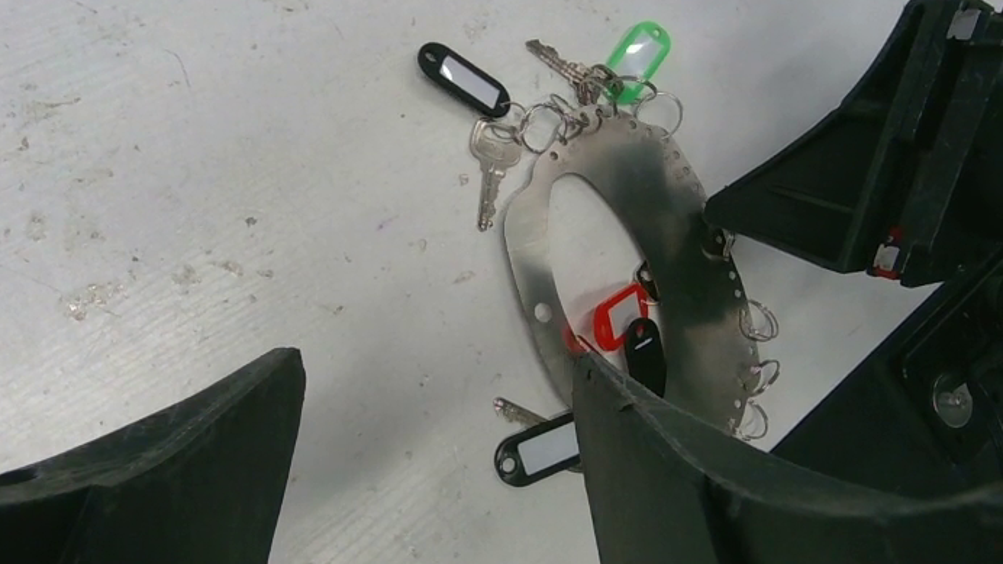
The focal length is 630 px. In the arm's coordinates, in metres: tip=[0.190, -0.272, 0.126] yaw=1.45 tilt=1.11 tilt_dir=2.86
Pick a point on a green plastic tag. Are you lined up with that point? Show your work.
Green plastic tag: at (638, 57)
Going straight down, the gripper lands at: (358, 383)
Error right in the picture ~ 0.137 m
Error up in the picture ~ 0.170 m
Picture right, in the arm's axes = (cos(yaw), sin(yaw)) = (cos(1.45), sin(1.45)) = (0.121, 0.993)
Picture up, in the arm's axes = (-sin(yaw), cos(yaw)) = (-0.993, 0.121)
Move = error right * picture right + error up * picture up = 0.137 * (0.121, 0.993) + 0.170 * (-0.993, 0.121) = (-0.152, 0.157) m
New position = tip + move = (0.190, -0.272) + (-0.152, 0.157) = (0.038, -0.115) m
Distance to move = sqrt((-0.152)**2 + 0.157**2) = 0.219 m
Lined up (within 0.02 m)? 0.219 >= 0.02, so no
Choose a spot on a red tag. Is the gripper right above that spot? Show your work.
Red tag: at (625, 308)
Going straight down, the gripper lands at: (358, 383)
Error right in the picture ~ 0.124 m
Error up in the picture ~ 0.038 m
Picture right, in the arm's axes = (cos(yaw), sin(yaw)) = (cos(1.45), sin(1.45)) = (0.121, 0.993)
Picture up, in the arm's axes = (-sin(yaw), cos(yaw)) = (-0.993, 0.121)
Move = error right * picture right + error up * picture up = 0.124 * (0.121, 0.993) + 0.038 * (-0.993, 0.121) = (-0.023, 0.128) m
New position = tip + move = (0.190, -0.272) + (-0.023, 0.128) = (0.167, -0.144) m
Distance to move = sqrt((-0.023)**2 + 0.128**2) = 0.130 m
Lined up (within 0.02 m)? 0.130 >= 0.02, so no
